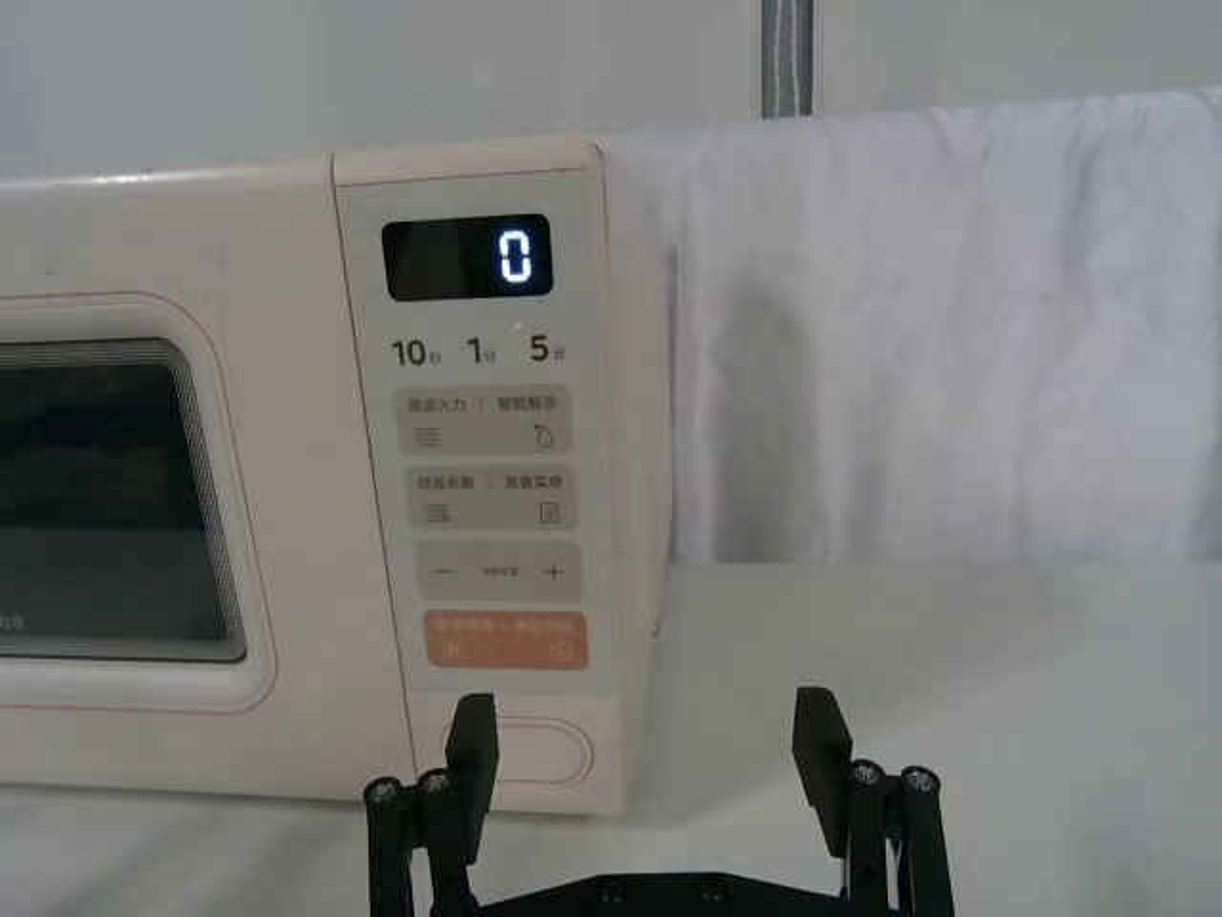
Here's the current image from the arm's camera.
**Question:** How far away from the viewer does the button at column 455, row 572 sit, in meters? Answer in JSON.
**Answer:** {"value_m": 0.256}

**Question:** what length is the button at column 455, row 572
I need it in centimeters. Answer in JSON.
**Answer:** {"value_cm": 5.7}

